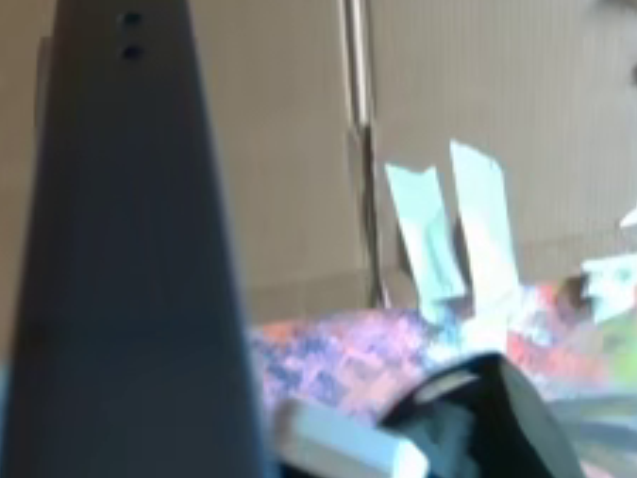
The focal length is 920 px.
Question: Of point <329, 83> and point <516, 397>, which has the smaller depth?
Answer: point <516, 397>

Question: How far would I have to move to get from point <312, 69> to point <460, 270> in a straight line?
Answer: 29.6 cm

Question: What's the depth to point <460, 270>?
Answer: 108.8 cm

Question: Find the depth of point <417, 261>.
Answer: 107.4 cm

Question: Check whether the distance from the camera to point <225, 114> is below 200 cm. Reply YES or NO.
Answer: YES

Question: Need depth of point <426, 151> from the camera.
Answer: 101.4 cm

